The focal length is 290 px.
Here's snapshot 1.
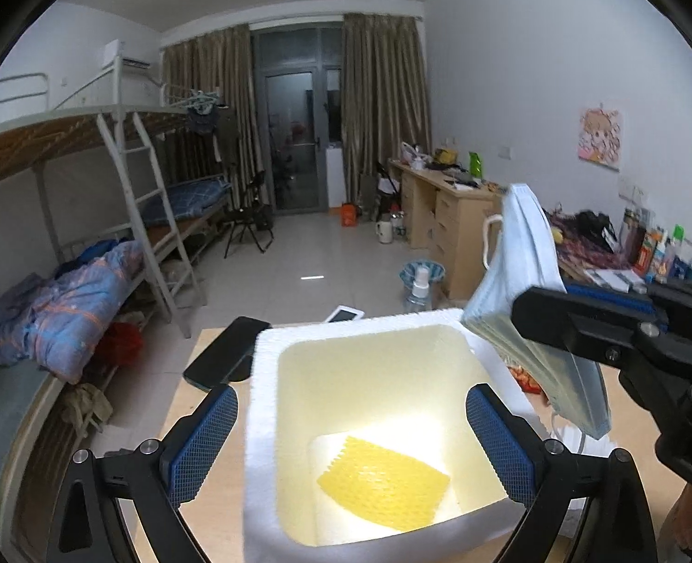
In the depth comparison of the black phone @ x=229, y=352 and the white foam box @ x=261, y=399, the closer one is the white foam box.
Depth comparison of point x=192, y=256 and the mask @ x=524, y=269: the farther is point x=192, y=256.
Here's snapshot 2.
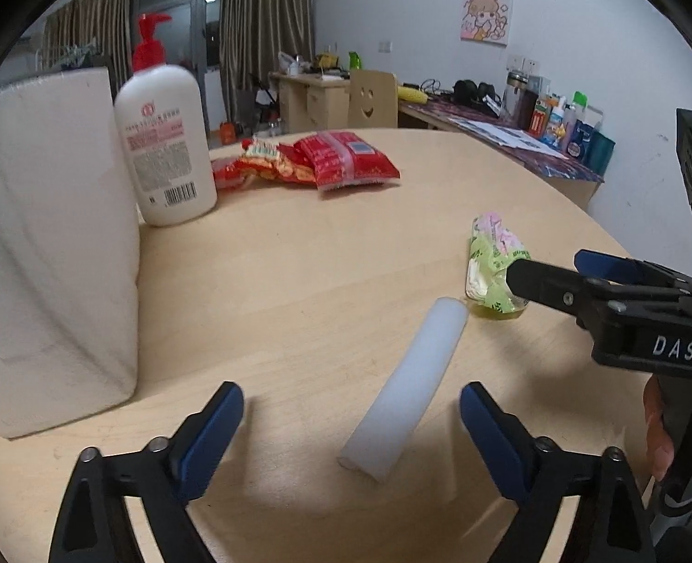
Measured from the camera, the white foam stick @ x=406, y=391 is 117 mm away.
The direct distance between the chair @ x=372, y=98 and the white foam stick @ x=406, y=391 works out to 970 mm.
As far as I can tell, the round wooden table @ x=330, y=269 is 188 mm from the camera.
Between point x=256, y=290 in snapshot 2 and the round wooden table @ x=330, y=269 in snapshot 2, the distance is 50 mm.
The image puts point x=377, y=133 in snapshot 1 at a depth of 3124 mm.
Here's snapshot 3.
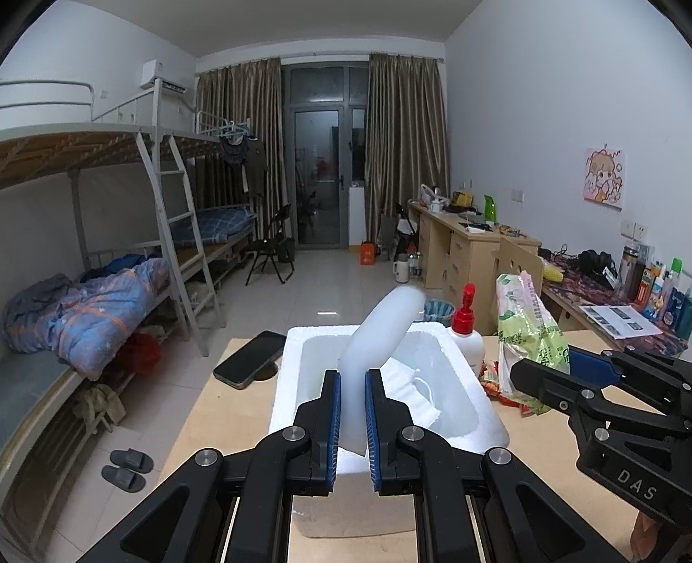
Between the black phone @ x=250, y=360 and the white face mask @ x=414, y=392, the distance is 332 mm.
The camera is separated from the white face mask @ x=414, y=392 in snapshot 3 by 267 mm.
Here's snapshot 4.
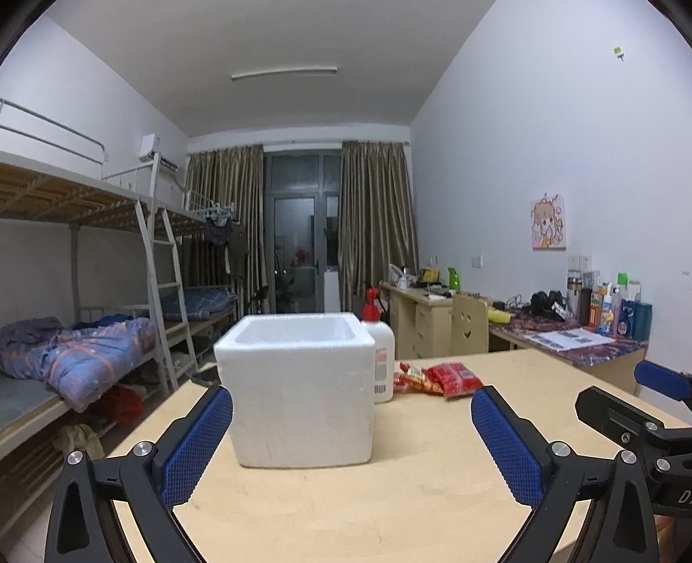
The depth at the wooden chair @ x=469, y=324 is 1162 mm.
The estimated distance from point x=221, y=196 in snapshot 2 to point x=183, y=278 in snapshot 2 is 118 mm.
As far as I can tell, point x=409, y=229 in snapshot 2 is 228 mm from the camera.
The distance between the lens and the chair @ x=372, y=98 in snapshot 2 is 816 mm.
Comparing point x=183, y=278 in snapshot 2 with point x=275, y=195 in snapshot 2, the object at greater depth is point x=275, y=195 in snapshot 2.
